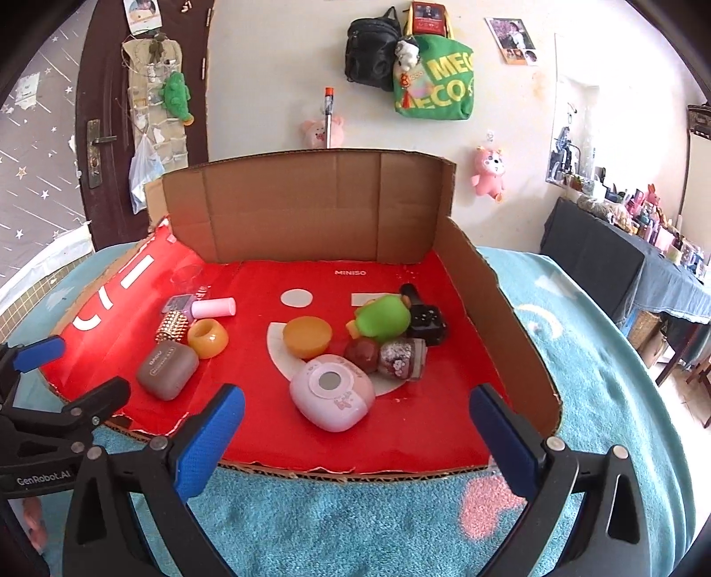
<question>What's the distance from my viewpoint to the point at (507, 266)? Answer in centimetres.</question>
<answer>36.8 centimetres</answer>
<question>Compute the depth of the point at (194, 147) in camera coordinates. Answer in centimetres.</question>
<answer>101.1 centimetres</answer>
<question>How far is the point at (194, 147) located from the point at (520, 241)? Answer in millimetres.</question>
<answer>1743 millimetres</answer>
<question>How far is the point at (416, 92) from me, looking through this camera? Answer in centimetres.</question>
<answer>77.5 centimetres</answer>
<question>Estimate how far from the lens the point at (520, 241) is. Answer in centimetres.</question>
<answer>121.4 centimetres</answer>
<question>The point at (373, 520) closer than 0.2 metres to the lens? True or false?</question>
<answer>true</answer>
